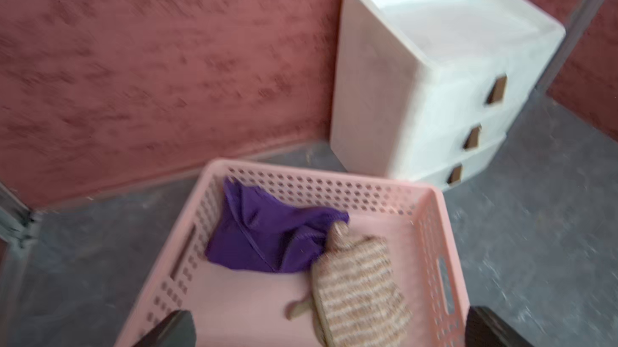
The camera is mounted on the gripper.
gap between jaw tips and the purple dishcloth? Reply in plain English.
From the fingertips, the distance to the purple dishcloth comes to 31.5 cm.
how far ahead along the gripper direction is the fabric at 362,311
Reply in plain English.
To be level with the fabric at 362,311, the gripper must still advance 15.9 cm.
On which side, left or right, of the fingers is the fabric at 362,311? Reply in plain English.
Measured against the claw, the fabric at 362,311 lies right.
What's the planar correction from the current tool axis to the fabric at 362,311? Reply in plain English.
The sideways and vertical offset from the gripper's axis to the fabric at 362,311 is 3.7 cm right and 20.9 cm down.
